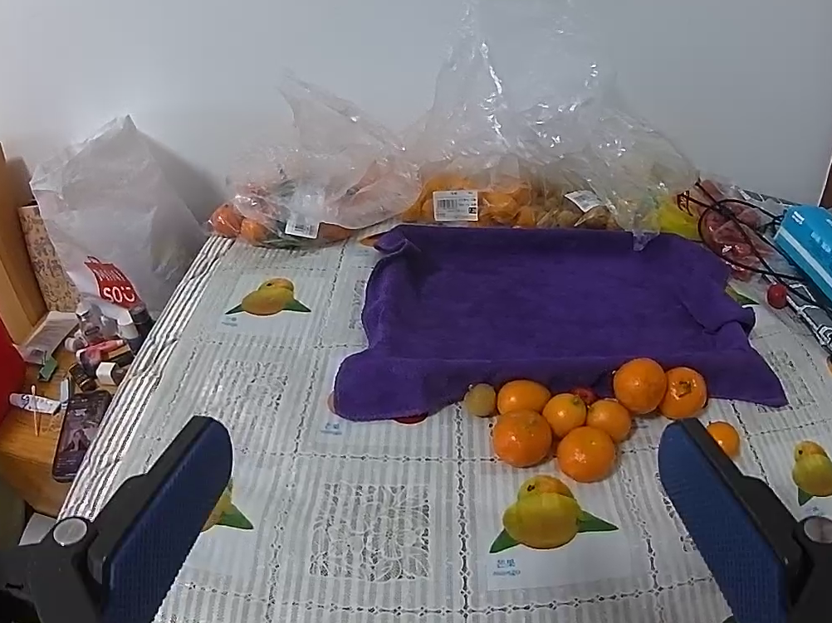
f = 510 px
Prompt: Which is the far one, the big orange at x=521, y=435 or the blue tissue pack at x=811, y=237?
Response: blue tissue pack

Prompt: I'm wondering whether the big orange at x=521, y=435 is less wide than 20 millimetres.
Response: No.

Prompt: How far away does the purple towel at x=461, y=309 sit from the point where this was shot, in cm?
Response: 49.3

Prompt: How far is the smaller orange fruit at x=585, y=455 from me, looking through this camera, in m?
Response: 0.330

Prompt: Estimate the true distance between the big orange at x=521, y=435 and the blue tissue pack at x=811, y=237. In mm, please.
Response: 455

